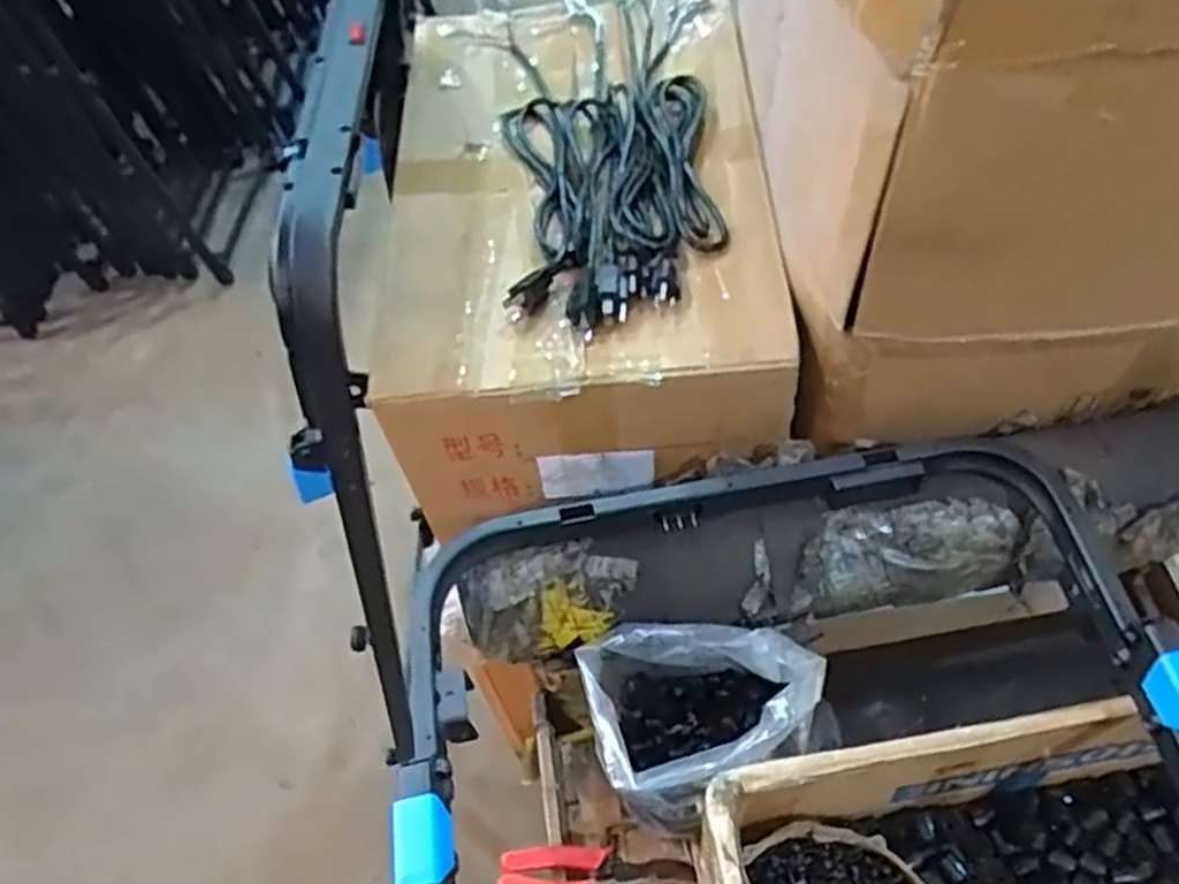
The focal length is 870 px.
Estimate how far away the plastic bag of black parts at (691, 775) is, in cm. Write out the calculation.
Edges: (580, 676), (826, 676)
True span ≈ 19.8 cm
Apparent span = 826 - 580 = 246 px
Depth = focal length * true span / apparent span = 870 * 19.8 / 246 = 70.0 cm
